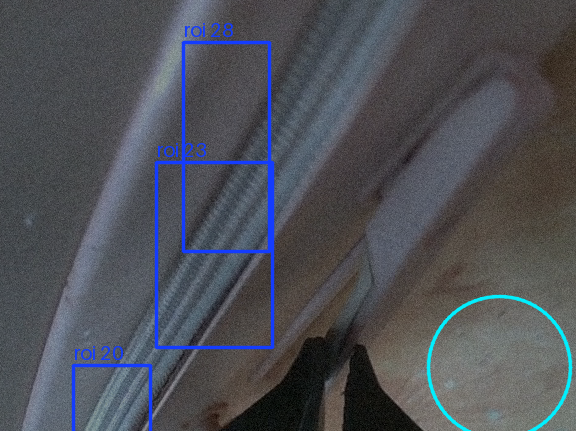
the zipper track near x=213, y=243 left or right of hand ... Left.
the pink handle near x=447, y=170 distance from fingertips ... 61 mm.
